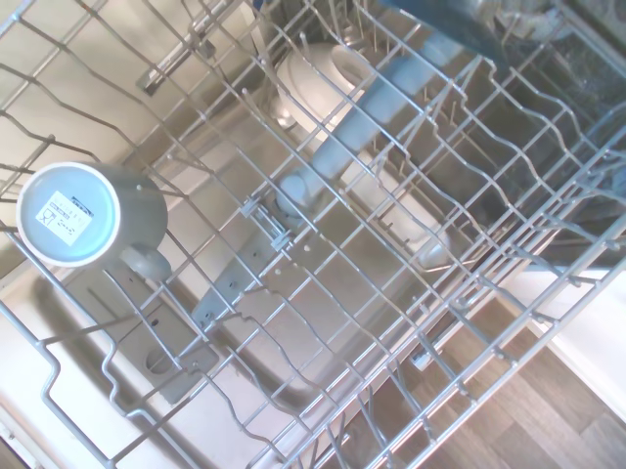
Find the distance between the point at (358, 253) and the camera. Answer in cm. Round it. Leave out the unit.
Answer:
79
What's the depth of the mug at (89, 218) in this frame in cm? Round it. Leave out the unit.
Answer:
42
What distance is the point at (321, 371) from the camera at in cm? Round it. Leave out the unit.
Answer:
77
Tell me the distance from the viewpoint to the point at (352, 300). Answer in cm. Round it. Leave out the unit.
Answer:
78
